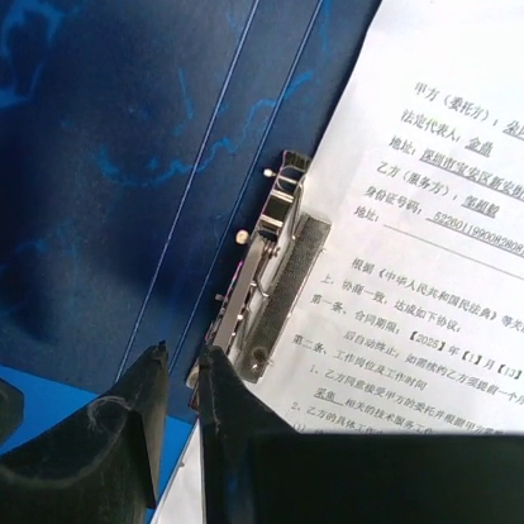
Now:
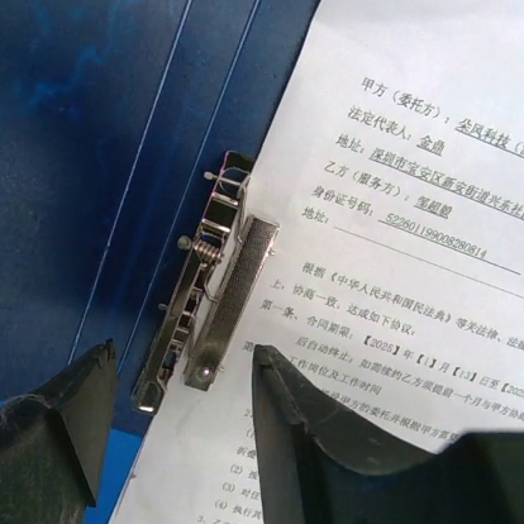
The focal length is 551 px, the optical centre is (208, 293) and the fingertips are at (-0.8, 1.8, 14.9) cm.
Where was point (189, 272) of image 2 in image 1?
[246, 264]
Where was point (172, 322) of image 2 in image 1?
[229, 313]
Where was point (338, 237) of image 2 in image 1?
[388, 235]
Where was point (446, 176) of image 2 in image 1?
[493, 176]
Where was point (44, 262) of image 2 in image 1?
[110, 253]
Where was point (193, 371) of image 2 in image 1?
[243, 363]
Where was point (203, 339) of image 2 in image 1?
[253, 333]
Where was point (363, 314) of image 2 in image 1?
[410, 310]
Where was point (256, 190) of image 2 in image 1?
[310, 189]
